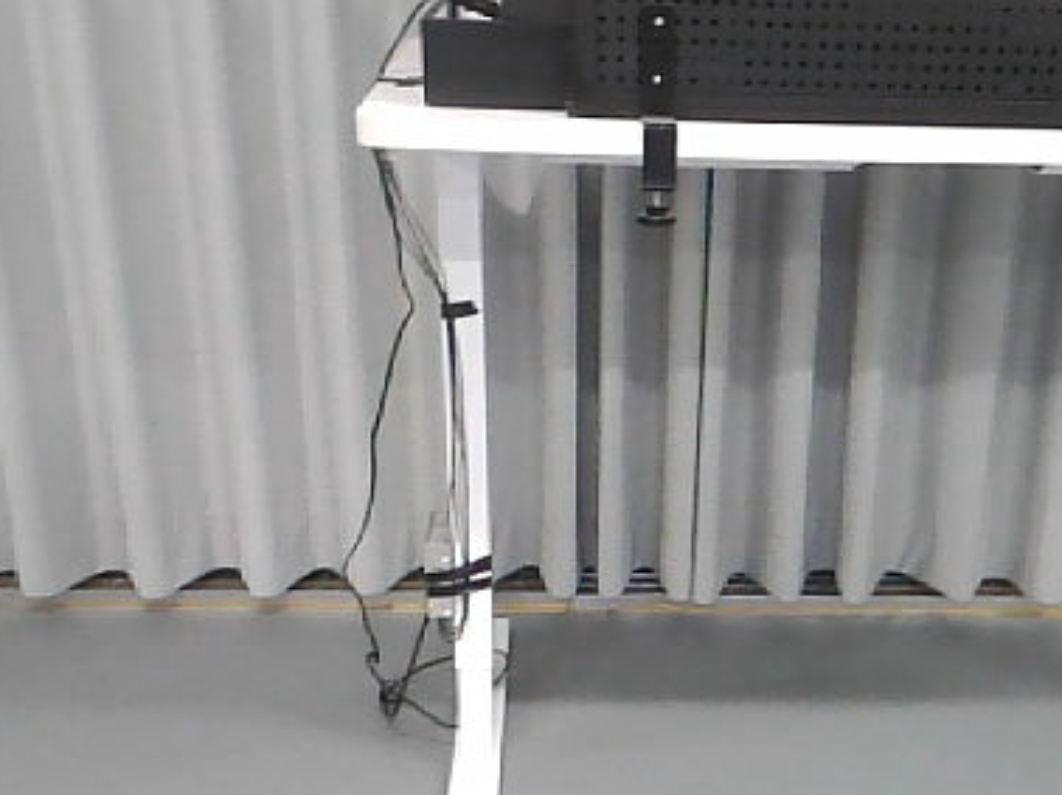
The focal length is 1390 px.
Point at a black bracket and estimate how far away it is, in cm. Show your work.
Position in the image: (656, 21)
Edge pixels: (658, 7), (658, 226)
Size in the image = 226 - 7 = 219 px
Real size ~ 17.7 cm
Depth = focal length * real size / size in the image = 1390 * 17.7 / 219 = 112.3 cm
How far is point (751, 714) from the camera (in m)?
1.904
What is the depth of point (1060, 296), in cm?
200.8
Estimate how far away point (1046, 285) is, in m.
2.017
